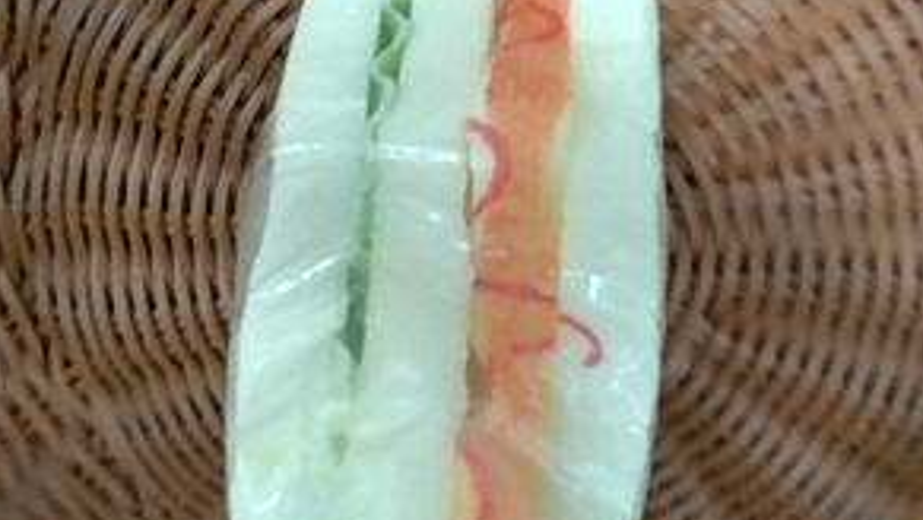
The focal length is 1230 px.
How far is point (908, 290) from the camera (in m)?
0.245
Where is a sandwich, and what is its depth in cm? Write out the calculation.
Location: (451, 375)
Endpoints: (229, 387), (653, 414)
Size in pixels = sqrt((653 - 229)^2 + (414 - 387)^2) = 425 px
Real size ≈ 5.1 cm
Distance from the camera = focal length * real size / size in pixels = 1230 * 5.1 / 425 = 14.8 cm
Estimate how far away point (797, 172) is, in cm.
24.2
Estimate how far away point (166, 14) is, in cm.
24.7
